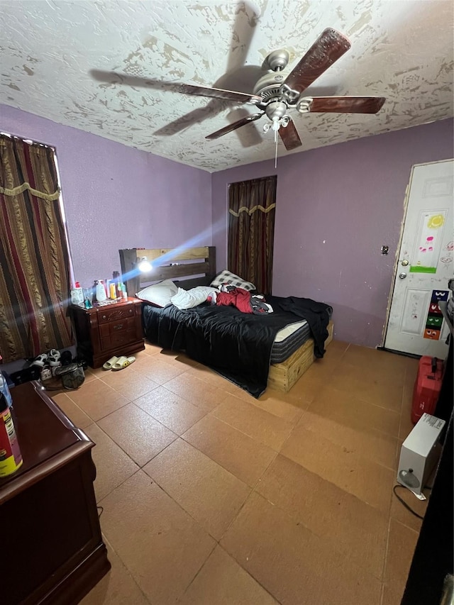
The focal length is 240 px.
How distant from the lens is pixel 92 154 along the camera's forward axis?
271cm

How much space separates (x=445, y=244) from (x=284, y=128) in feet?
6.83

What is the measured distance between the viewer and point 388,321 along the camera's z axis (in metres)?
2.97

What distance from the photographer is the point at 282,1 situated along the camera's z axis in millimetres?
1225

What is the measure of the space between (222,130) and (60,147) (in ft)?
5.68

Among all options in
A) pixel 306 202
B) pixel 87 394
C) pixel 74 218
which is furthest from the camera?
pixel 306 202

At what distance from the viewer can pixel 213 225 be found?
14.3 feet

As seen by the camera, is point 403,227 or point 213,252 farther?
point 213,252

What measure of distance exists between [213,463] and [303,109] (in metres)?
2.40

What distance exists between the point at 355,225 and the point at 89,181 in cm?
319

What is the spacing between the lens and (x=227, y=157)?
3.48m

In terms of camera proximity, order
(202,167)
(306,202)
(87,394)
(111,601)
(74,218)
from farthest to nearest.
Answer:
(202,167)
(306,202)
(74,218)
(87,394)
(111,601)

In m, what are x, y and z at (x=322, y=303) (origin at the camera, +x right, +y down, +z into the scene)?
(1.32, 0.01, 3.35)

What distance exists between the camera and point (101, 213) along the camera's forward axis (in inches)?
113

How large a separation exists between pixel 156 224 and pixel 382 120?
2877 mm

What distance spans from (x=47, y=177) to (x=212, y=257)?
255 cm

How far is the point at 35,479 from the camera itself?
0.74 meters

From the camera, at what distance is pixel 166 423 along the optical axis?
6.14 feet

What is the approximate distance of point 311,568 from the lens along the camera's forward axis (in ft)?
3.47

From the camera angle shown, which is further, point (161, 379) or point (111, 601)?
point (161, 379)

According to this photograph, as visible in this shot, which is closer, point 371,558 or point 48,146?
point 371,558

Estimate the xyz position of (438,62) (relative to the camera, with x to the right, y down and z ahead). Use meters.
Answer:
(1.41, -1.60, 1.61)

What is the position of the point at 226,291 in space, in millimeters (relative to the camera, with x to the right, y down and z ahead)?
(-5, -163, 3480)
